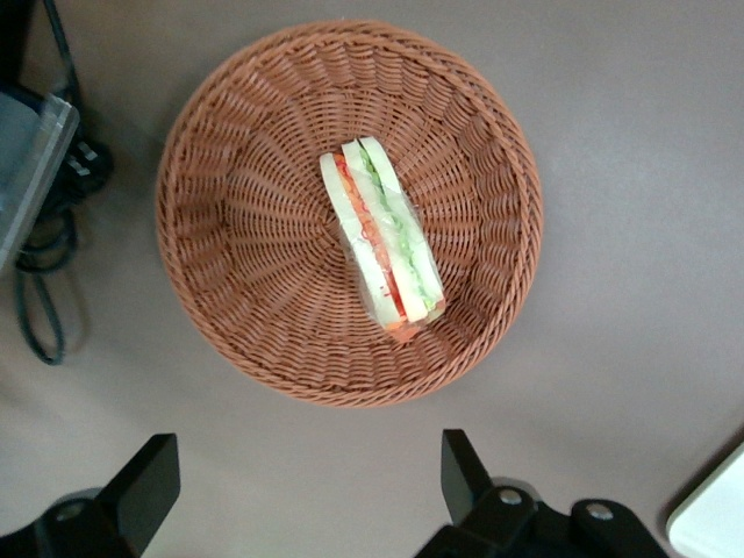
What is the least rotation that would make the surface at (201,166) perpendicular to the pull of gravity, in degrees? 62°
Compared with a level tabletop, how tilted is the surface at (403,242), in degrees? 36°
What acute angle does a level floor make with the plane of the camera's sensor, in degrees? 17°
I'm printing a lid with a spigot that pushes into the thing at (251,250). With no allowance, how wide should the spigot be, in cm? 27.1 centimeters
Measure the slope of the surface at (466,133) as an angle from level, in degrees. 66°
